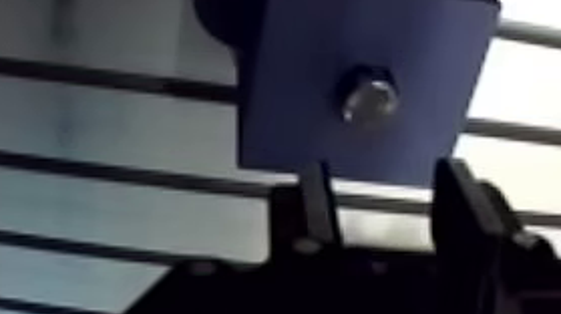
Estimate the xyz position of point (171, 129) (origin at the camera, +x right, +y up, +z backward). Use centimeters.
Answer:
(-4.8, 1.2, -34.0)

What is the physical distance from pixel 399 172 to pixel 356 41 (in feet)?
0.177

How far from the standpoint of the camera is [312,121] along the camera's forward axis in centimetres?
25.7

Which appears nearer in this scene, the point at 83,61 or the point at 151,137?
the point at 83,61

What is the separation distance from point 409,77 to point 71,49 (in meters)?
0.146

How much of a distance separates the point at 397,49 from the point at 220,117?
4.53 inches

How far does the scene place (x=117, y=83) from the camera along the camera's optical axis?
0.329m

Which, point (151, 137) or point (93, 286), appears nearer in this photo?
point (151, 137)

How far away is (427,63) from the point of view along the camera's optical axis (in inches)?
9.68

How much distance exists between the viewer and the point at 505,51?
0.324 m

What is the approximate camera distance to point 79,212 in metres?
0.365

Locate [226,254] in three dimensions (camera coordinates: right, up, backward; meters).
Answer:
(-0.027, -0.049, -0.382)

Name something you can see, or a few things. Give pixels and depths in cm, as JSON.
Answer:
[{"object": "slotted table", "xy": [3, 31], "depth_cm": 30.6}, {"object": "dark blue block", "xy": [304, 11], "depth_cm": 23.4}]

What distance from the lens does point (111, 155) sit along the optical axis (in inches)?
13.62

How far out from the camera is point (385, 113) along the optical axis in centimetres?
25.1

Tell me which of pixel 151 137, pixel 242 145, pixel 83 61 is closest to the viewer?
pixel 242 145

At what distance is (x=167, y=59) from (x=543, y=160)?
18.5cm

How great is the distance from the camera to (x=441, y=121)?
0.259 meters
